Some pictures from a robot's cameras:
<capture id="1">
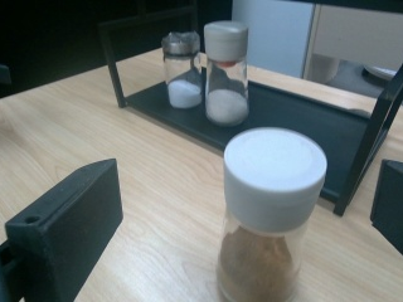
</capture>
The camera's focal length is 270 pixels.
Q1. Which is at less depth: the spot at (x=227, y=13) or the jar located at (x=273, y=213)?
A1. The jar located at (x=273, y=213)

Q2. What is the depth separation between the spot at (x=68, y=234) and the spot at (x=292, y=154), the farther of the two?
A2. Approx. 9.6 cm

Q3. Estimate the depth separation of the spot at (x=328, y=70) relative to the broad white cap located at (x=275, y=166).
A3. Approx. 188.9 cm

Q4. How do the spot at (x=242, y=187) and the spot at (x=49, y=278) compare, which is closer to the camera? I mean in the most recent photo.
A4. The spot at (x=49, y=278)

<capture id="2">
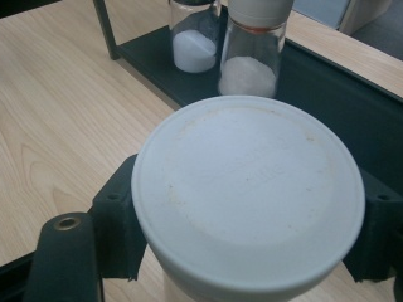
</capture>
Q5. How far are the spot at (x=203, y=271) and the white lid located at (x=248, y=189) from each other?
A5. Approx. 2.5 cm

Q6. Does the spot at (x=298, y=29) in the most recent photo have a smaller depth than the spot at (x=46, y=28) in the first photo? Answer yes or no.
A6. Yes

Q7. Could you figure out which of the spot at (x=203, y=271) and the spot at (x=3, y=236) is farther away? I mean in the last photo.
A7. The spot at (x=3, y=236)

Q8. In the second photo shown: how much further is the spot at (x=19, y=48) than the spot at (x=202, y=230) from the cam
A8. Approx. 42.2 cm

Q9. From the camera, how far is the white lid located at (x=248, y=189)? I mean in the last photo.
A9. Approx. 7.5 cm

